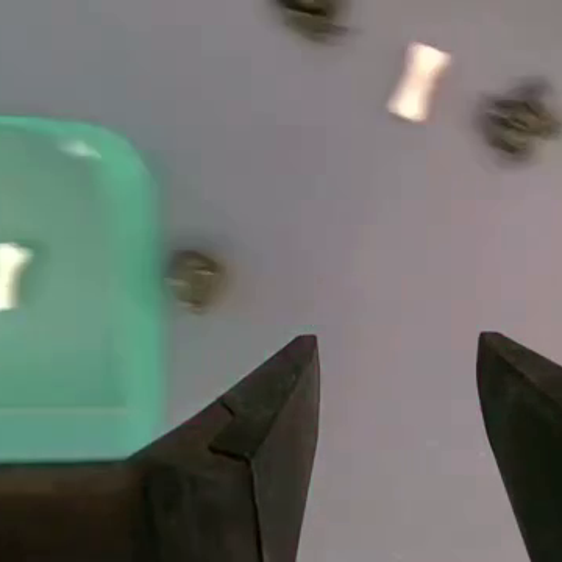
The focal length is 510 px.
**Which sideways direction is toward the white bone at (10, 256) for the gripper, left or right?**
left

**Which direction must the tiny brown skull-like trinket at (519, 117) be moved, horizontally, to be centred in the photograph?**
left

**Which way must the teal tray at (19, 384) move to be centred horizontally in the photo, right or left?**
right

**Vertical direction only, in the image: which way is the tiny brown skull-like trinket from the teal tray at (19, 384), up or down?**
up

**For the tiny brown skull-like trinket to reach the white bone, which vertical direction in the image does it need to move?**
down

